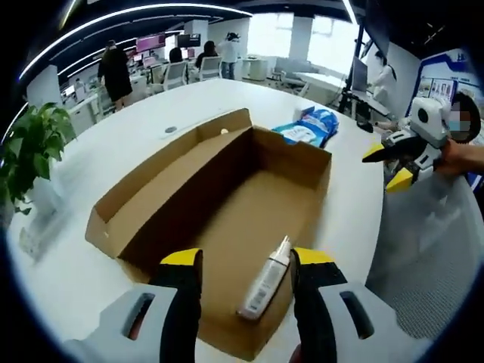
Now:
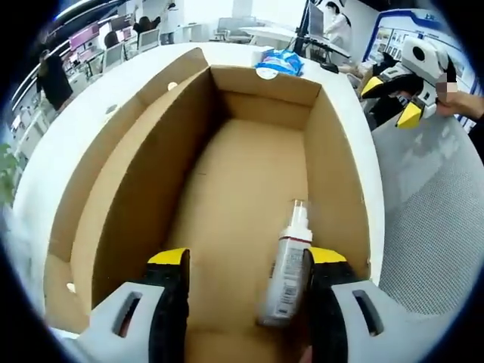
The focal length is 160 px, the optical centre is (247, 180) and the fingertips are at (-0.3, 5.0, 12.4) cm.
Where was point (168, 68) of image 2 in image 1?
[222, 117]
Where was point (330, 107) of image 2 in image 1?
[330, 175]
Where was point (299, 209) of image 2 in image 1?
[286, 243]
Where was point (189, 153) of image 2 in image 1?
[224, 189]
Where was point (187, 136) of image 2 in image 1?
[226, 177]
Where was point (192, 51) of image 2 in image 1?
[241, 110]
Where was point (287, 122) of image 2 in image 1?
[302, 180]
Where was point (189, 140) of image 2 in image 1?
[226, 180]
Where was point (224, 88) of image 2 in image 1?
[259, 146]
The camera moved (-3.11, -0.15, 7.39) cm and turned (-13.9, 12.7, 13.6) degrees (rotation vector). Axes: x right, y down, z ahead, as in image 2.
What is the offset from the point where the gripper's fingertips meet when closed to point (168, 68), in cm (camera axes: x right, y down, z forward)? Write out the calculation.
Match in image 1: (222, 117)
Lens distortion: too large to triangulate
Depth ≈ 17.8 cm
Right of the camera ≈ -12.2 cm
Down from the camera ≈ -17.1 cm
Offset = (right, down, depth) - fingertips = (-12.2, -17.1, 17.8) - (-0.3, 5.0, 12.4) = (-11.9, -22.1, 5.4) cm
Between the fingers? no
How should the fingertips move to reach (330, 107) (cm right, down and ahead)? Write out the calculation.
Match in image 1: (330, 175)
Lens distortion: too large to triangulate
Depth ≈ 14.4 cm
Right of the camera ≈ 8.9 cm
Down from the camera ≈ -7.9 cm
Offset = (right, down, depth) - fingertips = (8.9, -7.9, 14.4) - (-0.3, 5.0, 12.4) = (9.2, -12.9, 2.0) cm
Between the fingers? no
